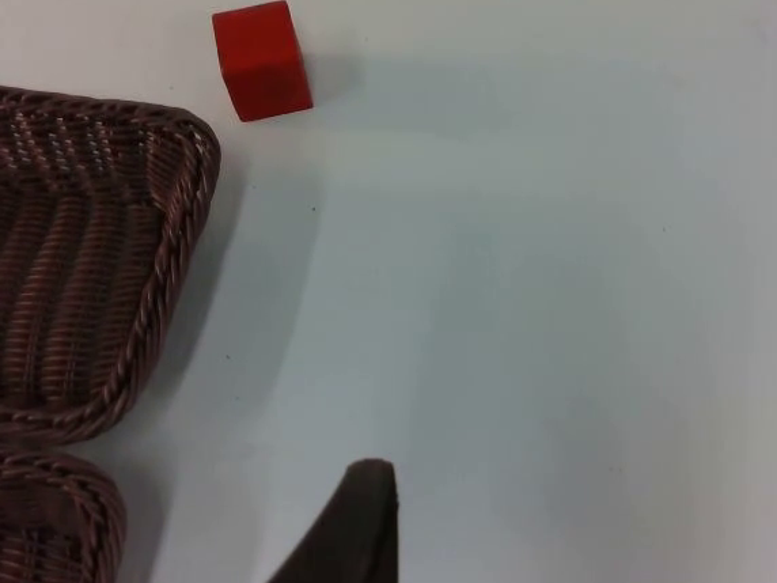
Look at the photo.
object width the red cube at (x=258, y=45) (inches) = 2
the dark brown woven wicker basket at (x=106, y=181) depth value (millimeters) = 501
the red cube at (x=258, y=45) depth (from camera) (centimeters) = 51
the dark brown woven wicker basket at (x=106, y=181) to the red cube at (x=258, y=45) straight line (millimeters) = 124
